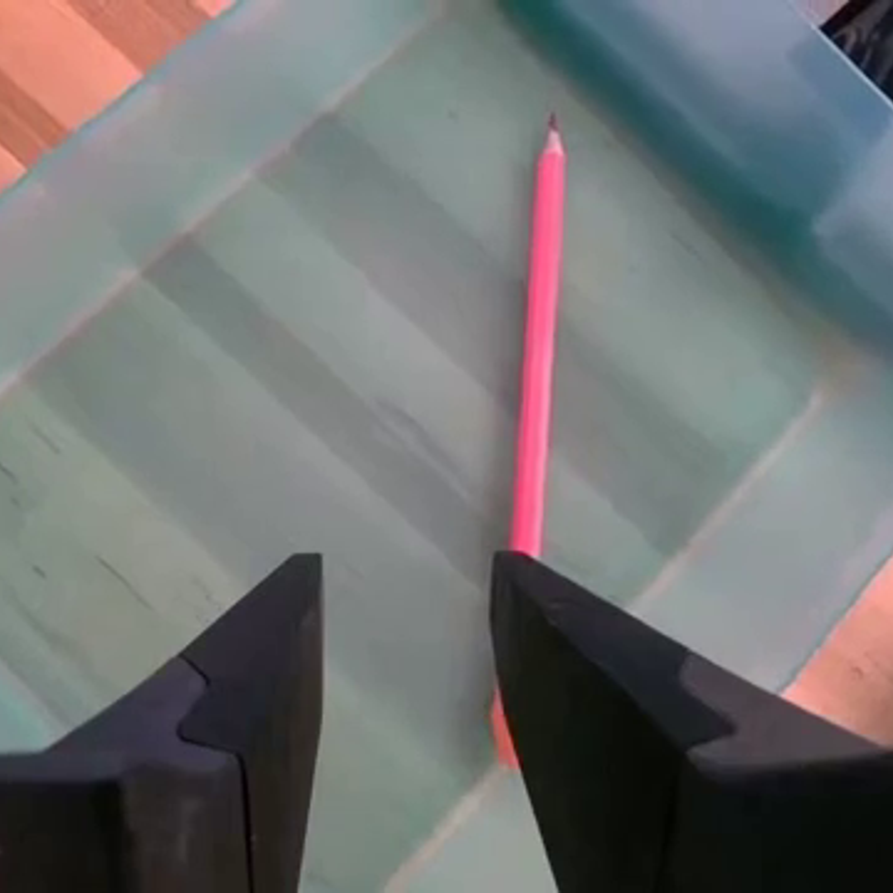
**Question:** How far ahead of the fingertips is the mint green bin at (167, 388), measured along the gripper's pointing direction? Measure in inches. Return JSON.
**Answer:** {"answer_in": 4.8}

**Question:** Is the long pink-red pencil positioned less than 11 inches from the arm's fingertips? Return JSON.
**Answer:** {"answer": true}

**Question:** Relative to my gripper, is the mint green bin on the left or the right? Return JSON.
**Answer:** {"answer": "left"}

